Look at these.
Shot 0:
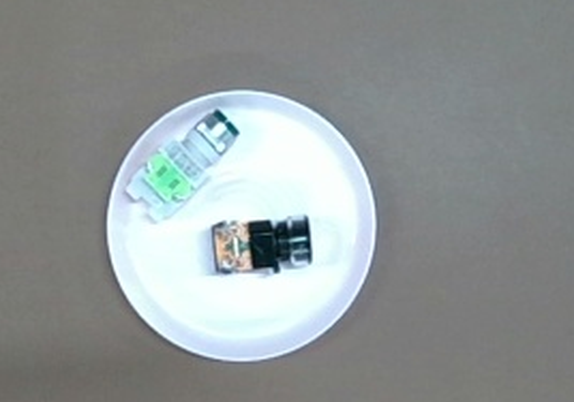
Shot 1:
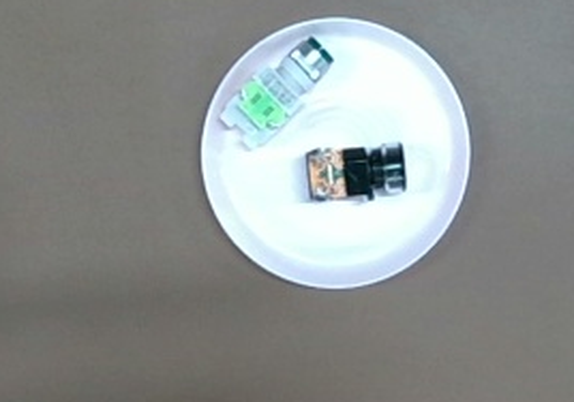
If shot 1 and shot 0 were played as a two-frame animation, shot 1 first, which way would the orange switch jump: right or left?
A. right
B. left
B.

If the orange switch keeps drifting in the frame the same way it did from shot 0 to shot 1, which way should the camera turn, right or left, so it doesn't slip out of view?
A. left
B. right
B.

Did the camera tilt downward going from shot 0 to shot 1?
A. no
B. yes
B.

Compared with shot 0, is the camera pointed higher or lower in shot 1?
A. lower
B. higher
A.

